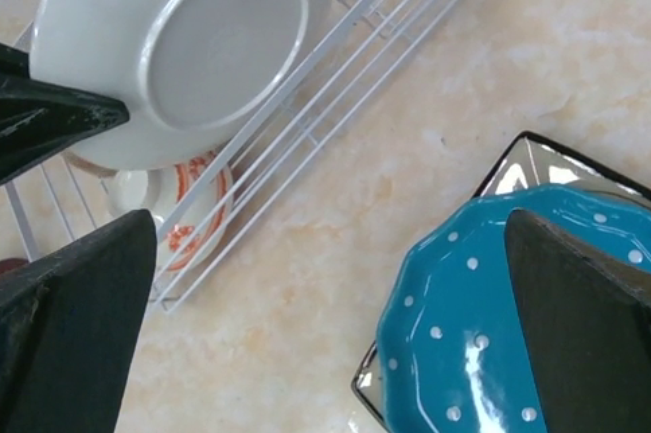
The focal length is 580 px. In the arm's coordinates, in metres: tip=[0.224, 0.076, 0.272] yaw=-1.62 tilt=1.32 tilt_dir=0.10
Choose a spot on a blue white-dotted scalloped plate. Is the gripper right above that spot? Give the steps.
Blue white-dotted scalloped plate: at (462, 402)
Going straight down, the gripper lands at: (547, 322)
Gap right in the image ≈ -0.049 m
Gap up in the image ≈ -0.045 m
Image right, in the arm's axes = (cos(yaw), sin(yaw)) = (cos(-1.62), sin(-1.62)) = (-0.049, -0.999)
Image up, in the arm's axes = (-sin(yaw), cos(yaw)) = (0.999, -0.049)
Move = gap right × image right + gap up × image up = -0.049 × (-0.049, -0.999) + (-0.045) × (0.999, -0.049) = (-0.043, 0.051) m
New position = tip + move = (0.224, 0.076) + (-0.043, 0.051) = (0.181, 0.127) m
Length of the move = √((-0.043)² + 0.051²) = 0.067 m
Lined up (within 0.02 m)? 0.067 ≥ 0.02, so no
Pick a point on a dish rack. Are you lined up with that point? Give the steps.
Dish rack: at (288, 131)
Going straight down, the gripper lands at: (547, 322)
Gap right in the image ≈ -0.194 m
Gap up in the image ≈ 0.170 m
Image right, in the arm's axes = (cos(yaw), sin(yaw)) = (cos(-1.62), sin(-1.62)) = (-0.049, -0.999)
Image up, in the arm's axes = (-sin(yaw), cos(yaw)) = (0.999, -0.049)
Move = gap right × image right + gap up × image up = -0.194 × (-0.049, -0.999) + 0.170 × (0.999, -0.049) = (0.179, 0.185) m
New position = tip + move = (0.224, 0.076) + (0.179, 0.185) = (0.403, 0.261) m
Length of the move = √(0.179² + 0.185²) = 0.257 m
Lined up (within 0.02 m)? 0.257 ≥ 0.02, so no
